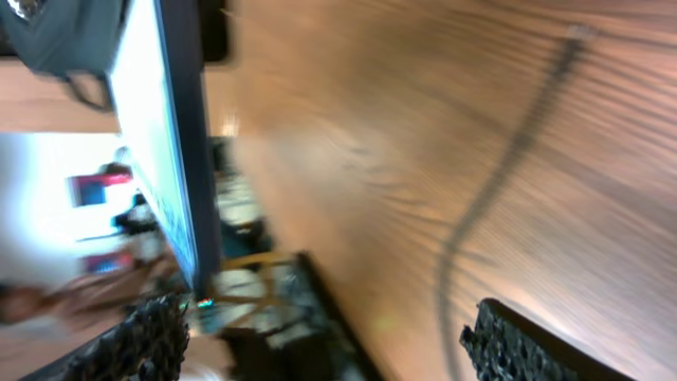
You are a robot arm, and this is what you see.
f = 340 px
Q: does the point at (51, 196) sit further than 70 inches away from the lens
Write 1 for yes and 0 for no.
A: 1
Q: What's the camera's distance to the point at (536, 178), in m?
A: about 0.221 meters
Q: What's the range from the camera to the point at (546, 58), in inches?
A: about 8.3 inches
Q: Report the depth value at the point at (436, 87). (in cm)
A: about 28.4 centimeters
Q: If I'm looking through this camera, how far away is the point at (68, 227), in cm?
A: about 314.5 centimeters
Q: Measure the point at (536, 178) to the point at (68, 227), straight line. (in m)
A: about 3.932 meters
